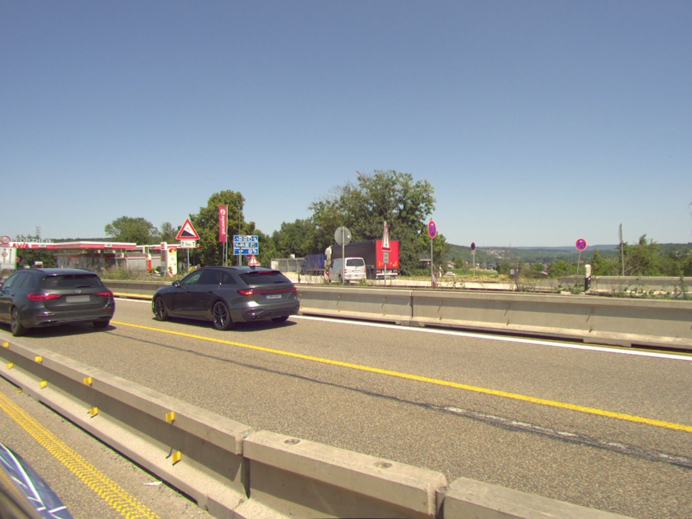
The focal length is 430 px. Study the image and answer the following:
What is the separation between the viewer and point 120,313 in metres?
9.66

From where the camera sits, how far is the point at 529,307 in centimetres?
819

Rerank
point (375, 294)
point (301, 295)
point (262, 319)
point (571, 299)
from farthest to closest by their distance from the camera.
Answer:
point (375, 294) > point (301, 295) > point (262, 319) > point (571, 299)

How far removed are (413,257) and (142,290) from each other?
43.2m

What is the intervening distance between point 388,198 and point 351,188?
5.96 m

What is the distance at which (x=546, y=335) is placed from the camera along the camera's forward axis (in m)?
8.10

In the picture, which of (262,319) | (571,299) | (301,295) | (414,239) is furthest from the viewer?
(414,239)

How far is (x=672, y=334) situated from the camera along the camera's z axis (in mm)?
6740

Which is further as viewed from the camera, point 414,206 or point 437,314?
point 414,206

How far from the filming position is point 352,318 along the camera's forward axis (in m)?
11.0

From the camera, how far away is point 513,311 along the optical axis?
27.6 ft

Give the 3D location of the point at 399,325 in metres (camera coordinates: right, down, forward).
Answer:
(1.27, 1.50, 10.04)

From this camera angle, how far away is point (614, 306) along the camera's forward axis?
7.32 meters

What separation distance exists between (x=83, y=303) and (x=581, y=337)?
382 inches

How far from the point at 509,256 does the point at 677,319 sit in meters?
3.70

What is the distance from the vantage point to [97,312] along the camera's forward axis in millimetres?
9273

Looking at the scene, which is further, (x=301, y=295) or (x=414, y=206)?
(x=414, y=206)

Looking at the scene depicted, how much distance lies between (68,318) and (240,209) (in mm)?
50033

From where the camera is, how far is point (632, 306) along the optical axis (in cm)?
708

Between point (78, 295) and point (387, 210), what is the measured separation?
5380 centimetres

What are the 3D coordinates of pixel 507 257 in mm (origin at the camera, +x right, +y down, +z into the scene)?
(3717, -40, 9739)

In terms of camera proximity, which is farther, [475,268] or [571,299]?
[475,268]

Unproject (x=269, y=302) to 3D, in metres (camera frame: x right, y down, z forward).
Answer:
(-1.65, 0.90, 9.39)
